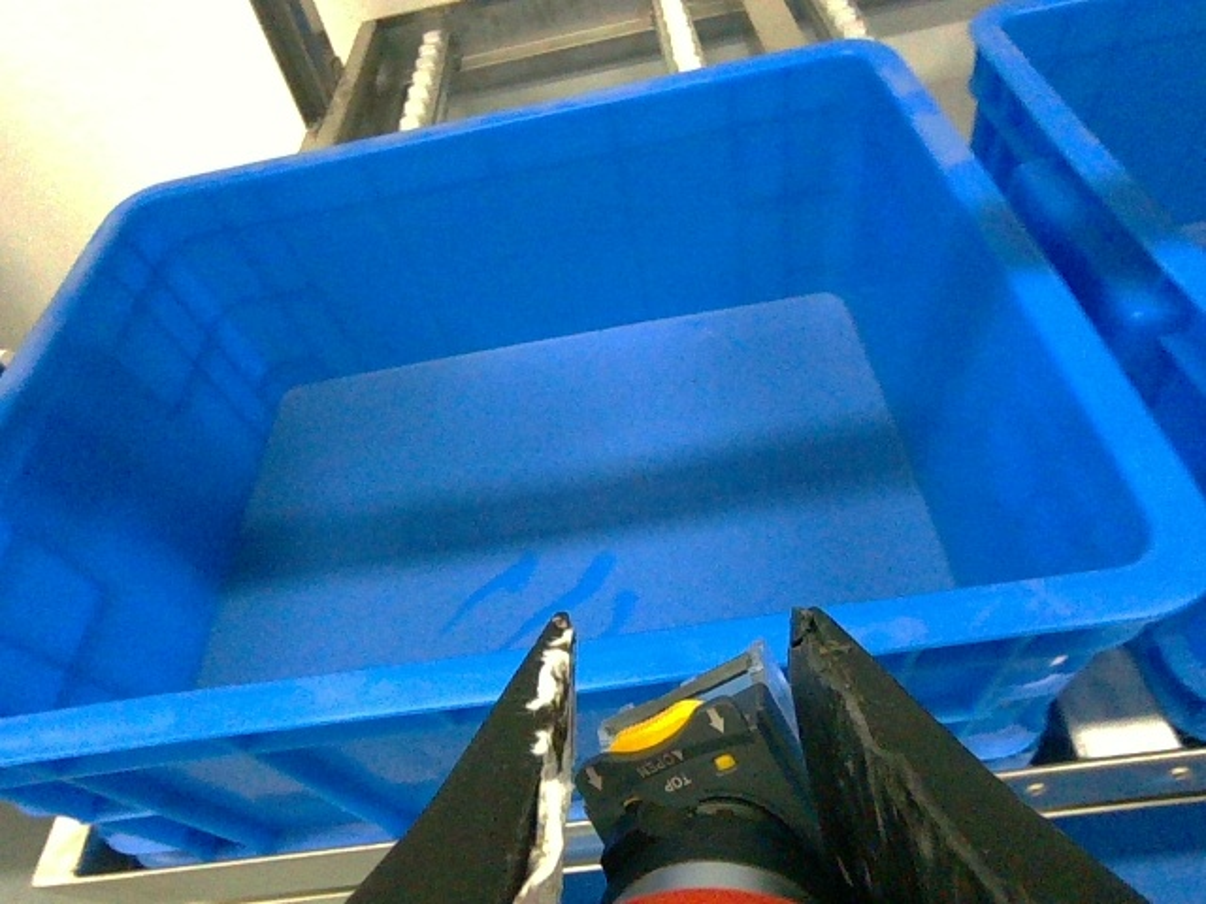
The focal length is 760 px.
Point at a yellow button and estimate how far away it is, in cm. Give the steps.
Position in the image: (643, 735)
Edge pixels: (612, 750), (698, 707)
Size in pixels = √((698 - 612)² + (750 - 707)²) = 96 px
Real size ≈ 1.3 cm
Distance = focal length · real size / size in pixels = 760 · 1.3 / 96 = 10.3 cm
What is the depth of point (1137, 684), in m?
0.31
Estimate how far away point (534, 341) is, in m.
0.51
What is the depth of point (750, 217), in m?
0.45
